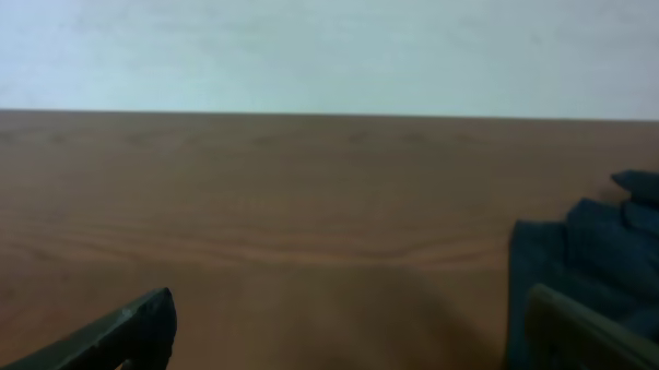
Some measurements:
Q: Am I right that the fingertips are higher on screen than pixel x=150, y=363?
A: Yes.
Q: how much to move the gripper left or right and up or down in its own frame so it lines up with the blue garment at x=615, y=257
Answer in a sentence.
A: Move 21.9 cm to the right and 10.1 cm down.
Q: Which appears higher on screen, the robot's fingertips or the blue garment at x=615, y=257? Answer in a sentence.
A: The blue garment at x=615, y=257 is higher in the shot.
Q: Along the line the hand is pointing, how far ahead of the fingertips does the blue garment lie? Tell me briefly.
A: About 16.7 cm, forward only.
